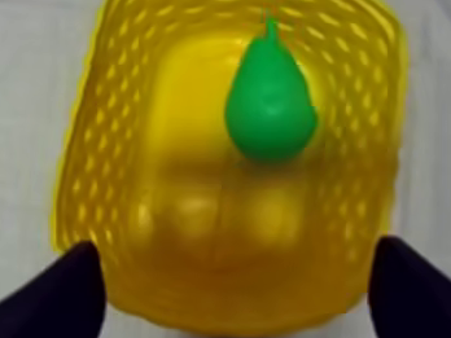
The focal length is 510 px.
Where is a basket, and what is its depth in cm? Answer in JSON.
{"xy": [99, 171], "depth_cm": 28.4}
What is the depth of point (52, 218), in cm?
23.9
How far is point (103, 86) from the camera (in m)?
0.275
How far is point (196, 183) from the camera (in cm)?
34.5
